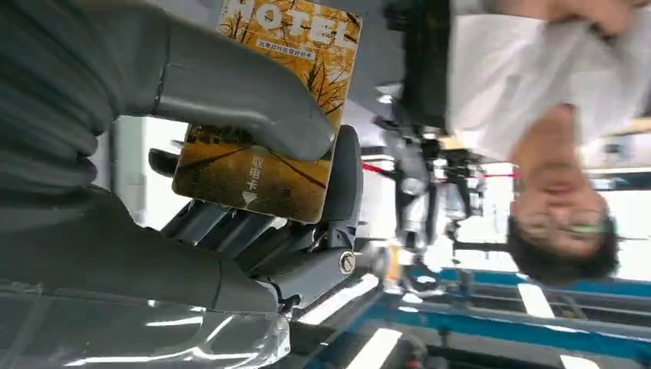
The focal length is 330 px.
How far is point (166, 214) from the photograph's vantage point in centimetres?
311.3

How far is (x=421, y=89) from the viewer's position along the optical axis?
188.6 centimetres

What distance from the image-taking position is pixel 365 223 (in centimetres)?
760.4
